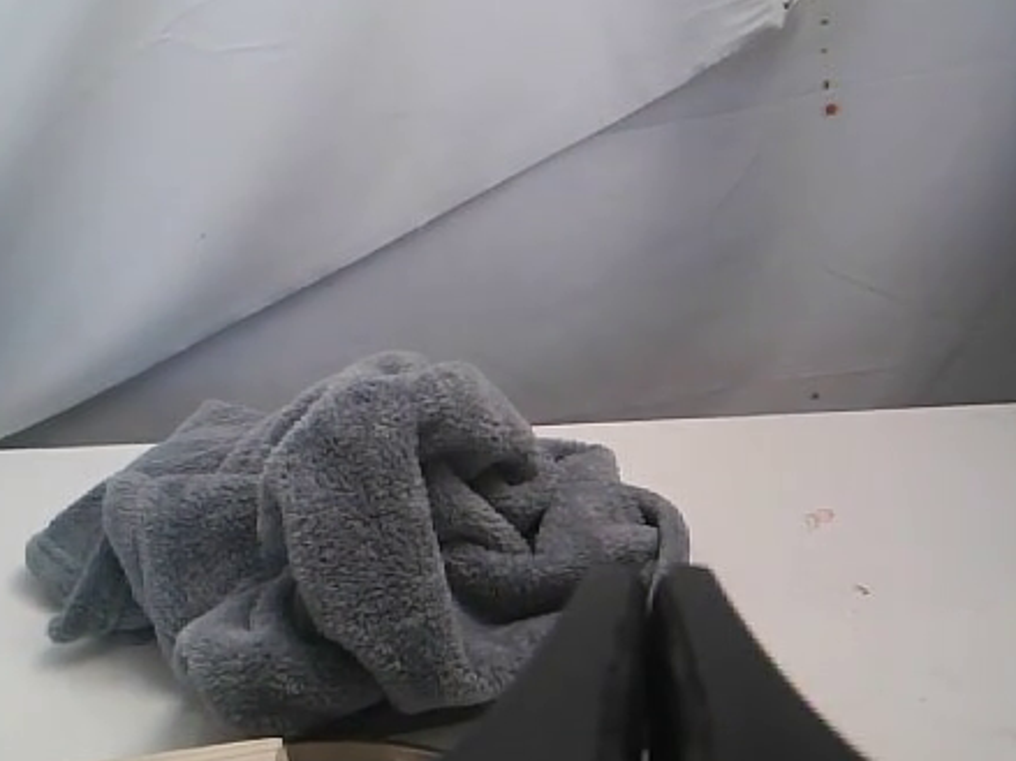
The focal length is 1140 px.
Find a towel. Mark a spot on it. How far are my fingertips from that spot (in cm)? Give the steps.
Where the fingertips would meet: pixel (648, 707), depth ~ 12.0 cm
Towel: pixel (380, 540), depth ~ 41.9 cm
Forward = object depth - fingertip depth = 41.9 - 12.0 = 29.9 cm
Right of the fingertips ~ -9.4 cm
Down from the fingertips ~ 2.2 cm
Distance = sqrt(forward**2 + right**2 + down**2) = sqrt(29.9**2 + (-9.4)**2 + 2.2**2) = 31.4 cm
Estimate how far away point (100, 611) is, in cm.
52.3
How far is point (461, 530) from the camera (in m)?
0.476
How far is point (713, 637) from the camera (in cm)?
9.8
